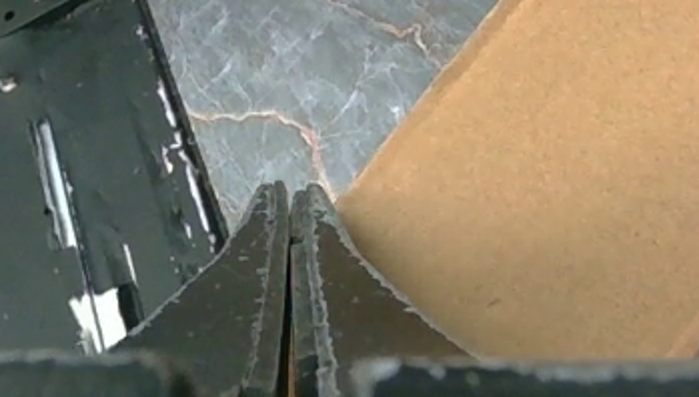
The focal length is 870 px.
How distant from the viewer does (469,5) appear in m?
0.379

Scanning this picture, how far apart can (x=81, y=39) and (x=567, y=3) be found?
1.079 feet

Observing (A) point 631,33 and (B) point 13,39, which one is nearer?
(A) point 631,33

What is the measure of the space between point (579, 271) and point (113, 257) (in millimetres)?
279

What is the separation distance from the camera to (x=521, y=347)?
141 mm

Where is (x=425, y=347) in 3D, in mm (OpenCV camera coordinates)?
(7, 14, 84)

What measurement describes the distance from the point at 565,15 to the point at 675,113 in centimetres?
2.6

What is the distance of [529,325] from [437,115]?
0.131ft

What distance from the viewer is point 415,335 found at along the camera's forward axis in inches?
3.39

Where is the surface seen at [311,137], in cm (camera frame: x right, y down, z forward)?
(-1.7, -2.7, 37.7)

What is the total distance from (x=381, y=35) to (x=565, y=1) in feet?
0.763

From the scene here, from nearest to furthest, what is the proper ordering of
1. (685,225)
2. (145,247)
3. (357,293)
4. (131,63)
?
(357,293)
(685,225)
(145,247)
(131,63)

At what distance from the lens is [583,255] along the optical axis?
143 mm

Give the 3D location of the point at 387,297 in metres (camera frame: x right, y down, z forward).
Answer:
(0.004, 0.010, 0.095)

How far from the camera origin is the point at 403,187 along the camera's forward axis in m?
0.154

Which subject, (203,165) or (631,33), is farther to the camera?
(203,165)

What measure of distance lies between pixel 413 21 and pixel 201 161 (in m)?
0.115

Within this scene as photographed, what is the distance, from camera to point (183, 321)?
0.087m

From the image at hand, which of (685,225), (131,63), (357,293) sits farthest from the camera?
(131,63)

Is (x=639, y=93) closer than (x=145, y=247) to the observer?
Yes

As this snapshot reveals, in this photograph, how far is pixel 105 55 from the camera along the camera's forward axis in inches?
16.66

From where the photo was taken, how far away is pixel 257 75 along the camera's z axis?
39.6 cm

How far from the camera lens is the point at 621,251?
141 millimetres
